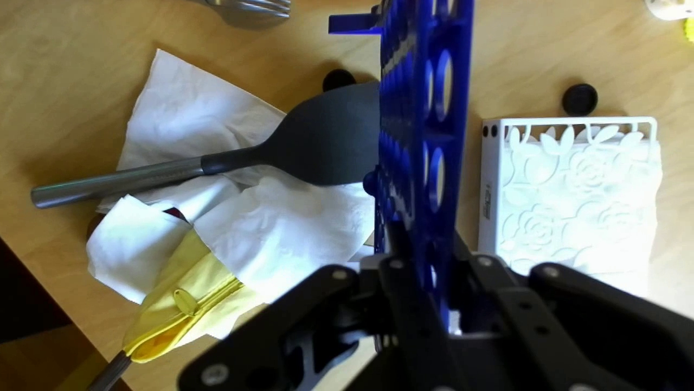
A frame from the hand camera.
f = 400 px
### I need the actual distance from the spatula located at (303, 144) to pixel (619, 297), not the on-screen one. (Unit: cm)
27.4 centimeters

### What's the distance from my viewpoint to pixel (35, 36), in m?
0.353 meters

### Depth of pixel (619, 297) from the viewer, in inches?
4.3 inches

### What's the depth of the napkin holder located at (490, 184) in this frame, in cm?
38.5 centimeters

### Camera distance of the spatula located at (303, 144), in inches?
13.6 inches

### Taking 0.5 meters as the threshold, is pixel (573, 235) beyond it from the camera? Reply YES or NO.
NO

